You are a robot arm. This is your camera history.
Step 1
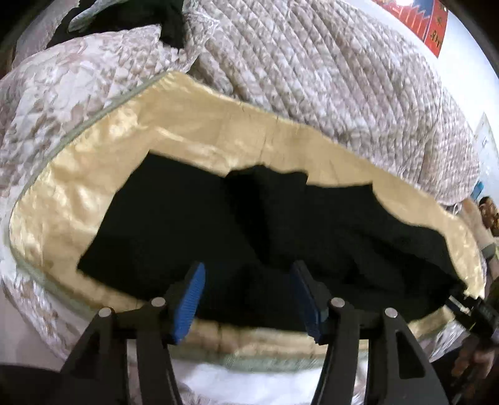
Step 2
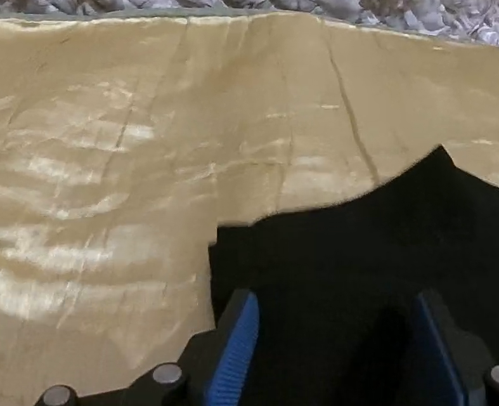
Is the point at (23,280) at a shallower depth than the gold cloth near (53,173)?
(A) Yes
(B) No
(A) Yes
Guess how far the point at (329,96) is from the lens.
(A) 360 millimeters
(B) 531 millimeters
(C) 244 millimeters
(C) 244 millimeters
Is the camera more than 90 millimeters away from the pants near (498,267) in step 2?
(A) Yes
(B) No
(A) Yes
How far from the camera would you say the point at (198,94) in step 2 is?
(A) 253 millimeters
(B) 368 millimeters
(A) 253 millimeters
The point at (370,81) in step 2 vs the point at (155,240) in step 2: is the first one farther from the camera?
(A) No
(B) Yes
(B) Yes
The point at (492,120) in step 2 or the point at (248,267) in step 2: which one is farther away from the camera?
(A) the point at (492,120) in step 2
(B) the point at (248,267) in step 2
(A) the point at (492,120) in step 2
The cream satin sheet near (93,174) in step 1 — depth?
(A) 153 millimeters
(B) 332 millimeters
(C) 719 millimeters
(A) 153 millimeters
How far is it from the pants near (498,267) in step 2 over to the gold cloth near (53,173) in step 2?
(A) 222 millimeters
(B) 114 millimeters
(A) 222 millimeters
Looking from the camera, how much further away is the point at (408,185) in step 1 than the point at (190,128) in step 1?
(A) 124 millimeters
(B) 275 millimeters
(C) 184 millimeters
(C) 184 millimeters
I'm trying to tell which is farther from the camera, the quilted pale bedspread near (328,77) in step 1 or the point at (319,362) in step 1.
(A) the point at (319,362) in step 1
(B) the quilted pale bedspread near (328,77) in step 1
(B) the quilted pale bedspread near (328,77) in step 1
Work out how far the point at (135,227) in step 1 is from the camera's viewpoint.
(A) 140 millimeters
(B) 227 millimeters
(A) 140 millimeters
